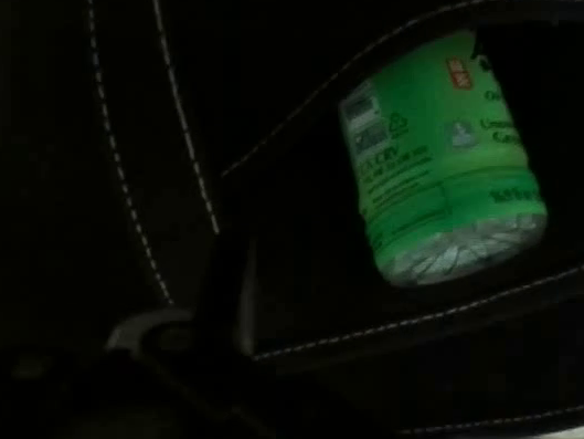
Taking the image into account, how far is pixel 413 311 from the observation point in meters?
0.31

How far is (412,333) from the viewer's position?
0.31 metres

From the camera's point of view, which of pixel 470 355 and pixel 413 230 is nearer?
pixel 413 230

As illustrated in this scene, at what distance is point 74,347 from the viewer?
30.6 cm

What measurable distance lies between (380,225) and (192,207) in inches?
2.85

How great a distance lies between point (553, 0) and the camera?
0.29 m

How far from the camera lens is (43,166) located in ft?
1.13

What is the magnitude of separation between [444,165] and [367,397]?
0.479ft

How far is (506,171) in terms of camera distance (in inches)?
11.44

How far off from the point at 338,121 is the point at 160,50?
0.08 meters

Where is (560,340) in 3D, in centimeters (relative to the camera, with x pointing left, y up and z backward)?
(-13.5, -6.0, -40.8)

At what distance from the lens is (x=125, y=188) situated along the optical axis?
0.28m

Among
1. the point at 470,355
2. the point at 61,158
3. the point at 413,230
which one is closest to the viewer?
the point at 413,230

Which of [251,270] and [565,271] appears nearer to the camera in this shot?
[251,270]

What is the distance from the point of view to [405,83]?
0.992 ft

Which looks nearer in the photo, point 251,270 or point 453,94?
point 251,270

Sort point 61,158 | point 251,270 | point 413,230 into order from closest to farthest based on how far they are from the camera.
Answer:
point 251,270 < point 413,230 < point 61,158

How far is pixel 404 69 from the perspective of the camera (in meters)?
0.30

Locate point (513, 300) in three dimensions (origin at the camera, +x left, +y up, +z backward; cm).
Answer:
(-8.5, -3.1, -31.0)

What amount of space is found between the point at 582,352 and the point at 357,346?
6.11 inches

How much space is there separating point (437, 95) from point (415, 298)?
79 millimetres

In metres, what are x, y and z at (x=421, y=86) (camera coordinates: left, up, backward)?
(-0.049, 0.050, -0.300)

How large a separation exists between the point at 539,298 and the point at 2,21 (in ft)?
0.94
